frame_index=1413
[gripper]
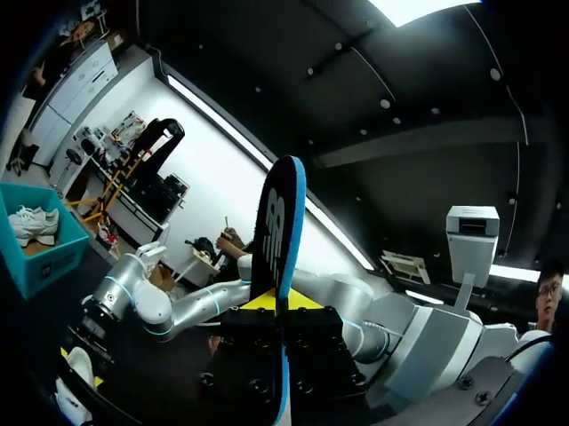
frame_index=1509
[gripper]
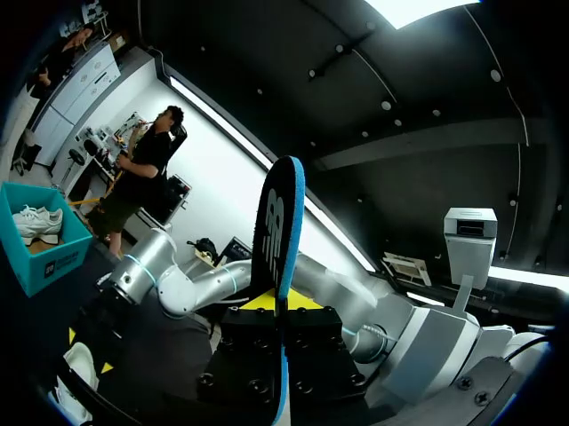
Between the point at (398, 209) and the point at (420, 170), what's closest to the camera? point at (420, 170)
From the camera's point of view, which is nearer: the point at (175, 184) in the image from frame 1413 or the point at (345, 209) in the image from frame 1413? point at (175, 184) in the image from frame 1413
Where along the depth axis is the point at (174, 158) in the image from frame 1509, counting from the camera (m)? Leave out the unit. 2.60
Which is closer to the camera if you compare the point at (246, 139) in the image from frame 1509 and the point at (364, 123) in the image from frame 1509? point at (364, 123) in the image from frame 1509
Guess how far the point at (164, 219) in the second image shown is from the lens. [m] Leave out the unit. 2.21
